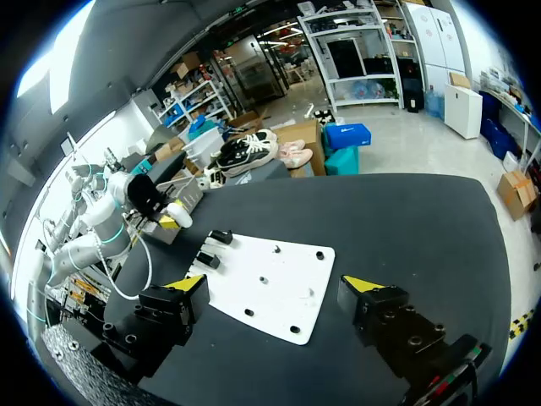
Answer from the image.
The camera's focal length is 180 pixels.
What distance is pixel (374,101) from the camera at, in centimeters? 207.9cm
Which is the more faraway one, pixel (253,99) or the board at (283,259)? Pixel (253,99)
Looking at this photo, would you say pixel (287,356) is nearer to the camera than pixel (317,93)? Yes
